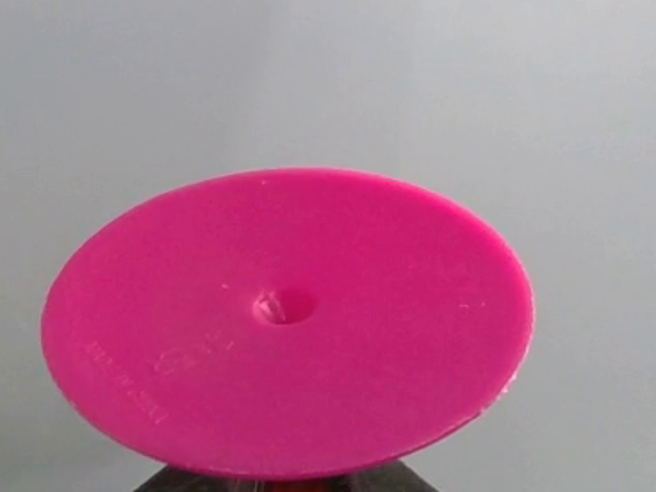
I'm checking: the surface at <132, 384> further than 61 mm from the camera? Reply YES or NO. YES
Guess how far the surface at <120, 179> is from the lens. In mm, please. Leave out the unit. 564
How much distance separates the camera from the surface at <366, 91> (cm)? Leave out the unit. 58.7
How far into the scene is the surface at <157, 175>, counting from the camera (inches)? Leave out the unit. 22.3
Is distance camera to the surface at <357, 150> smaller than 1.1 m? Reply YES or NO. YES
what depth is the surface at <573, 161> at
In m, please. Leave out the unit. 0.616
